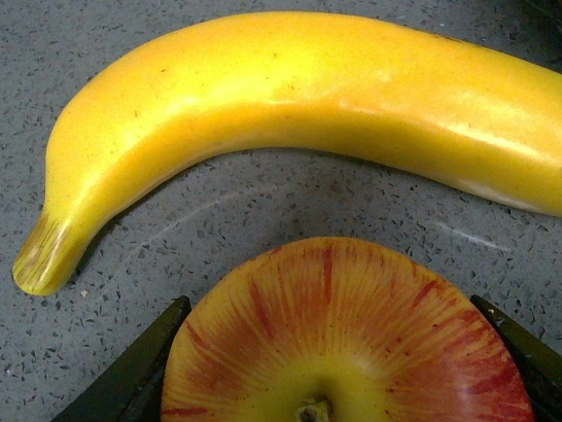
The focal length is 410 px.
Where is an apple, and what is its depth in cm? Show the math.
Position in the image: (331, 348)
Edges: (171, 348), (505, 348)
Size in pixels = 505 - 171 = 334 px
Actual size ~ 5.7 cm
Distance = focal length * actual size / size in pixels = 410 * 5.7 / 334 = 7.0 cm
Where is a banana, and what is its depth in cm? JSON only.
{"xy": [473, 118], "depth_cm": 10.9}
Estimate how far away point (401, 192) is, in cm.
13.9
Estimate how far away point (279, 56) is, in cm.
11.7
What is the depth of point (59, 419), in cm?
6.3
